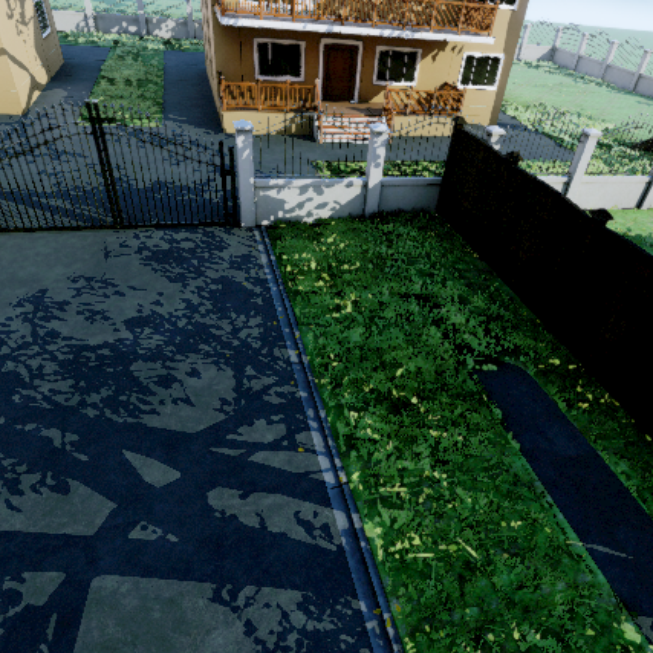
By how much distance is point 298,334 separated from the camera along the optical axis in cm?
964

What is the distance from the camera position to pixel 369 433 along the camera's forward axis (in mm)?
7504

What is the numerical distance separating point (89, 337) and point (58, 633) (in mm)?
5315

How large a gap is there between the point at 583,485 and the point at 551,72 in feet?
131

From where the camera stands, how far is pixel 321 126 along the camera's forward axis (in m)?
19.4

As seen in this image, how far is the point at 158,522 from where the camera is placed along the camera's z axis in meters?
6.25

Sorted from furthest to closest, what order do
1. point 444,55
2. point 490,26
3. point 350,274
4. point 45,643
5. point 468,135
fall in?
point 444,55 > point 490,26 > point 468,135 > point 350,274 > point 45,643

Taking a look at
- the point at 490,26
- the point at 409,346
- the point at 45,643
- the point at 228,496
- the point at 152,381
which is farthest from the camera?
the point at 490,26

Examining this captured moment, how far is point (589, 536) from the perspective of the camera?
6217mm

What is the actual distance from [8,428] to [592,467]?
28.9ft

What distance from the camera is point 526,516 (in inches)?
252

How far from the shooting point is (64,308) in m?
9.90

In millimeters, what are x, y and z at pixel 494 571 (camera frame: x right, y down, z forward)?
(2127, 3092, 5817)

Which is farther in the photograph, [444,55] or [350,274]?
[444,55]

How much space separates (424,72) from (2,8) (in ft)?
52.7

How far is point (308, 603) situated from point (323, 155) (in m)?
16.2

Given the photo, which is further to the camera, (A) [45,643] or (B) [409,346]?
(B) [409,346]

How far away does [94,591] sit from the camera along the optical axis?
5.50 metres

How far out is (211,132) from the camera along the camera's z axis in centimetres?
1982

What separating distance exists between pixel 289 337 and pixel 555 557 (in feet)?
19.3

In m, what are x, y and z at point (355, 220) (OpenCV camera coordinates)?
(0.85, -2.87, 13.88)

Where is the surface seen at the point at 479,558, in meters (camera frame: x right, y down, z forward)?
(1.95, 2.97, 5.90)

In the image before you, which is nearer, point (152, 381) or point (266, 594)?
point (266, 594)
